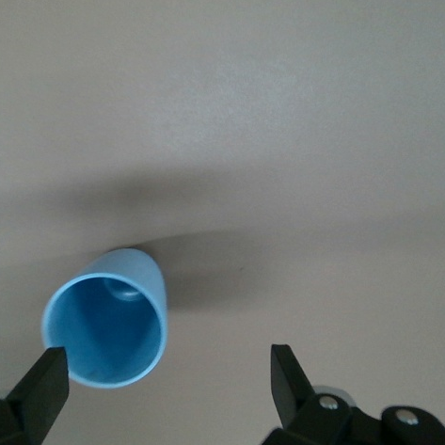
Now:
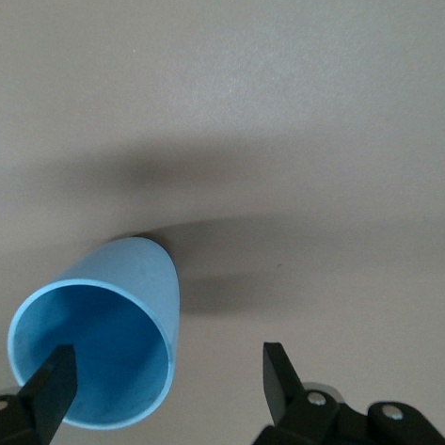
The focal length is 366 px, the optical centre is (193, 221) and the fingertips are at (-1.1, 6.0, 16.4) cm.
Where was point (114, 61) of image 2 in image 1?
[112, 108]
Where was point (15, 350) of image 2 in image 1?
[50, 334]
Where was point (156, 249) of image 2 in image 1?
[148, 257]
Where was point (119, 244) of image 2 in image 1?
[116, 254]
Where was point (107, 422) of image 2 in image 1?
[116, 382]
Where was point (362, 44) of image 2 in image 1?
[316, 83]
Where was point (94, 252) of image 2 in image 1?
[96, 261]
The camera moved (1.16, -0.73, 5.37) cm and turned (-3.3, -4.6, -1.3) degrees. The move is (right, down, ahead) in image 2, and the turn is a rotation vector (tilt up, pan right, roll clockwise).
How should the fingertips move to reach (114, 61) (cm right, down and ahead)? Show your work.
Match in image 1: (112, 108)
Lens distortion: small
With the camera's turn undone = (112, 108) rotated by (3.3, 4.6, 1.3) degrees = (144, 85)
Parallax in x = 144 - 114 = 30 px
Pixels from centre = 144 - 193 = -49 px
Depth = (focal length * move right - pixels from centre * move ahead) / parallax = (366 * 1.16 - (-49) * 5.37) / 30 = (424.56 - (-263.13)) / 30 = 687.69 / 30 = 22.9 cm
Right of the camera = (x - centre x) * depth / focal length = (114 - 193) * 22.9 / 366 = -4.9 cm
Down from the camera = (y - centre y) * depth / focal length = (61 - 221) * 22.9 / 366 = -10.0 cm
Offset = (right, down, depth) - fingertips = (-4.9, -10.0, 22.9) - (-1.1, 6.0, 16.4) = (-3.8, -16.0, 6.5) cm
Is that point where the fingertips would close? no
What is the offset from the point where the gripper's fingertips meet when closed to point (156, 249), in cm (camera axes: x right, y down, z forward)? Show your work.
Match in image 1: (148, 257)
Lens distortion: small
With the camera's turn undone = (148, 257) rotated by (3.3, 4.6, 1.3) degrees = (177, 235)
Parallax in x = 177 - 156 = 21 px
Pixels from centre = 177 - 193 = -16 px
Depth = (focal length * move right - pixels from centre * move ahead) / parallax = (366 * 1.16 - (-16) * 5.37) / 21 = (424.56 - (-85.92)) / 21 = 510.48 / 21 = 24.3 cm
Right of the camera = (x - centre x) * depth / focal length = (156 - 193) * 24.3 / 366 = -2.5 cm
Down from the camera = (y - centre y) * depth / focal length = (249 - 221) * 24.3 / 366 = 1.9 cm
Offset = (right, down, depth) - fingertips = (-2.5, 1.9, 24.3) - (-1.1, 6.0, 16.4) = (-1.4, -4.1, 7.9) cm
Is that point where the fingertips would close? no
